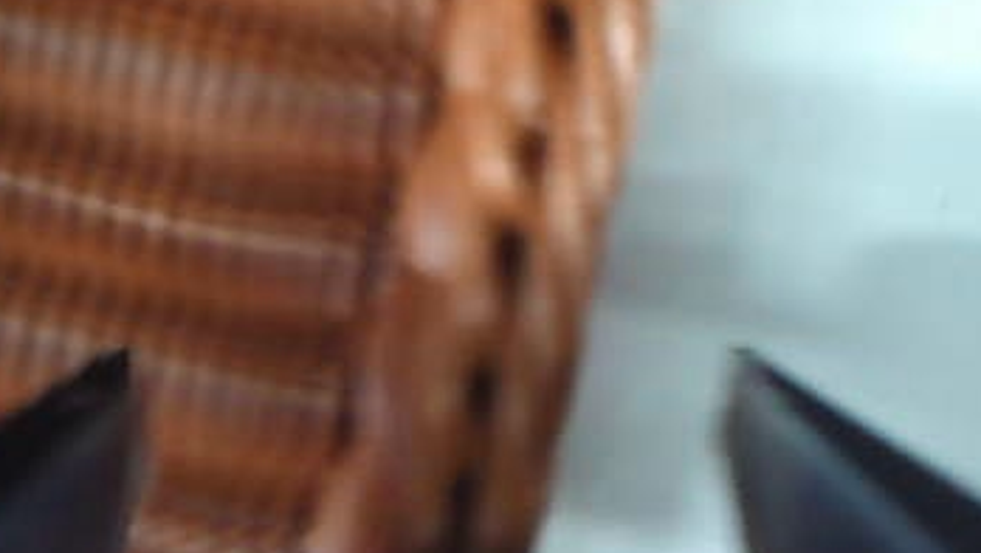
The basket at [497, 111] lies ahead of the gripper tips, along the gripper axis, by 0.014 m.
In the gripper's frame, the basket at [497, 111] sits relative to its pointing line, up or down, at 0.029 m up.
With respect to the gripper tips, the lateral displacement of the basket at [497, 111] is 0.005 m to the right.
